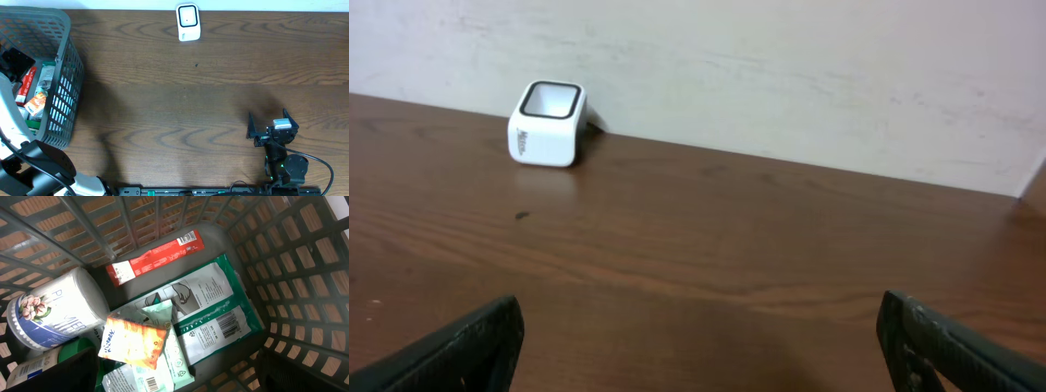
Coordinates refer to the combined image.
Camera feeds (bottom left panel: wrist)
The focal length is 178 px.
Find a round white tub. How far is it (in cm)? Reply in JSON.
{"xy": [52, 312], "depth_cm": 19.0}
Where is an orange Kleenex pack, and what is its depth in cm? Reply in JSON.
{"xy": [134, 341], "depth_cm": 21.3}
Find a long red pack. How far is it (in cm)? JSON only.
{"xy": [155, 257], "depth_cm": 27.5}
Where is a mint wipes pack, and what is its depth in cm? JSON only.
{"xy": [174, 359], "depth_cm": 25.2}
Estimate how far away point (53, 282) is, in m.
0.20
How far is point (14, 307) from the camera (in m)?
0.19
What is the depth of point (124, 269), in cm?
26.6
